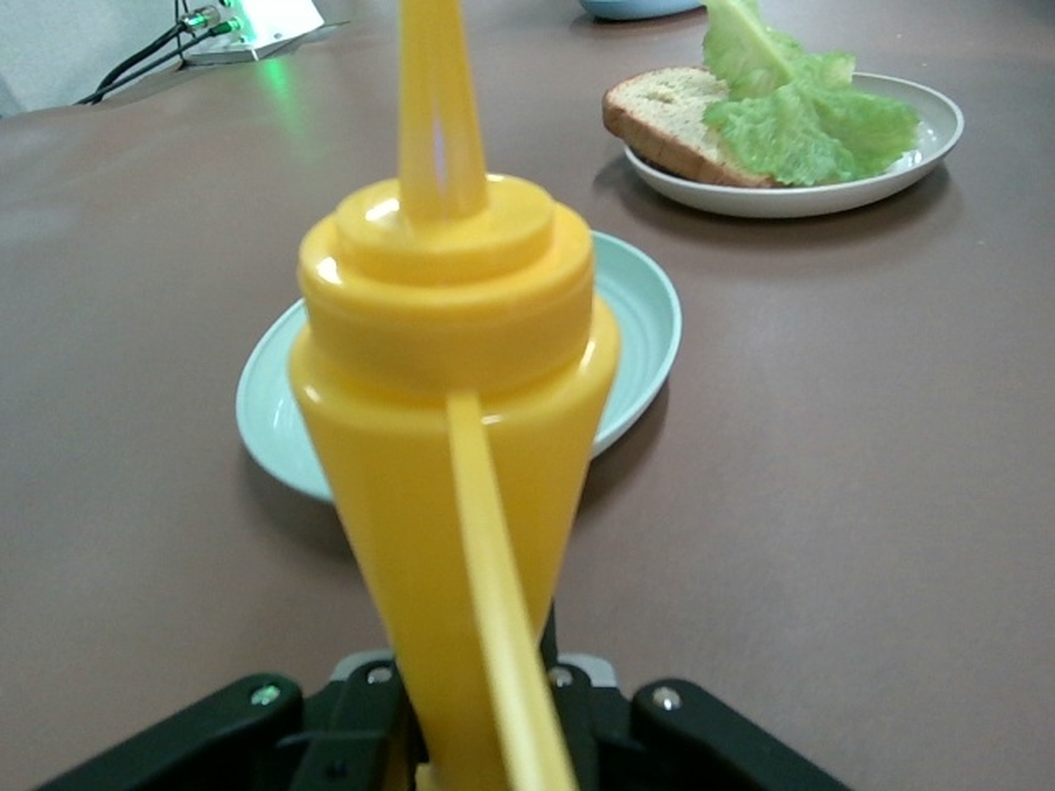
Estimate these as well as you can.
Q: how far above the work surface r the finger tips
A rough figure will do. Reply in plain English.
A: I'd estimate 38 millimeters.
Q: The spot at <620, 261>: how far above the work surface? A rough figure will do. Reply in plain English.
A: It's 22 millimeters up.
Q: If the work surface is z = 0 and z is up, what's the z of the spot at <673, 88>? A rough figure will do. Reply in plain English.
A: Its height is 45 millimeters.
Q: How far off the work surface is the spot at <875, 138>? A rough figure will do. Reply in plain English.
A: Its height is 28 millimeters.
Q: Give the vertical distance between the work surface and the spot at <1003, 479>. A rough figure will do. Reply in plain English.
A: It's 0 millimeters up.
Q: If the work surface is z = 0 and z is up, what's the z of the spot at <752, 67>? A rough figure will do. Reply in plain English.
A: It's 55 millimeters up.
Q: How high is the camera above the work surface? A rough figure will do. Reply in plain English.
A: It's 189 millimeters up.
